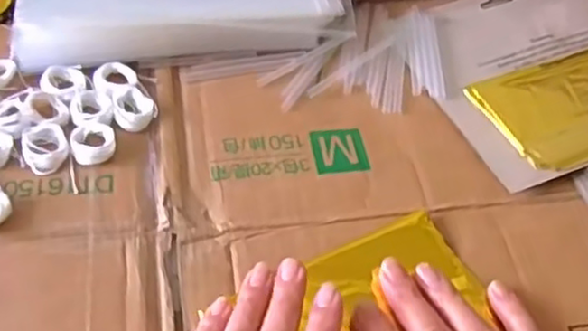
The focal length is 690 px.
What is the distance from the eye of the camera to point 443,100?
0.466 meters

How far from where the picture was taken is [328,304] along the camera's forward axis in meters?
0.356

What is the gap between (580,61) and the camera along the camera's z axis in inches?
18.98

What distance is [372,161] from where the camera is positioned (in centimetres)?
43.8

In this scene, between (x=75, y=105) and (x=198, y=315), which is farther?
(x=75, y=105)

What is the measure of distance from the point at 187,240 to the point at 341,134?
122 mm

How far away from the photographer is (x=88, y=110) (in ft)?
1.440

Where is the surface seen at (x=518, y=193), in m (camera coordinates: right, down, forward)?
(0.133, 0.016, 0.427)

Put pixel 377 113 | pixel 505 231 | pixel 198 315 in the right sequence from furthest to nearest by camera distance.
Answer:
pixel 377 113 → pixel 505 231 → pixel 198 315

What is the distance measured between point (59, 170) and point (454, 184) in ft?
0.789

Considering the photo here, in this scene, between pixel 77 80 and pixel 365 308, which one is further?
pixel 77 80

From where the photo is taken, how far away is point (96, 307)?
36.7 cm

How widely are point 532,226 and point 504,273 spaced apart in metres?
0.038

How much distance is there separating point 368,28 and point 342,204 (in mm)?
151

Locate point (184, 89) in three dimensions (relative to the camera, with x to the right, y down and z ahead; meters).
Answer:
(-0.073, -0.051, 0.459)

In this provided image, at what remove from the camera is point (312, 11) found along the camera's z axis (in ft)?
1.539

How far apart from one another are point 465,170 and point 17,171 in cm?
27.3

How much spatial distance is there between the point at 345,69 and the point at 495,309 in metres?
0.187

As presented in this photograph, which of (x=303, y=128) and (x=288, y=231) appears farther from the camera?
(x=303, y=128)

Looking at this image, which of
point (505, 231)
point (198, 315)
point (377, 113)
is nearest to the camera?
point (198, 315)

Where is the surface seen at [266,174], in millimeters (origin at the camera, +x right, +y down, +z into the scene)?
(-17, 5, 426)

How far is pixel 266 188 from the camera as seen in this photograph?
0.420 meters

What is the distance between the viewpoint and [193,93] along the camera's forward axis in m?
0.457
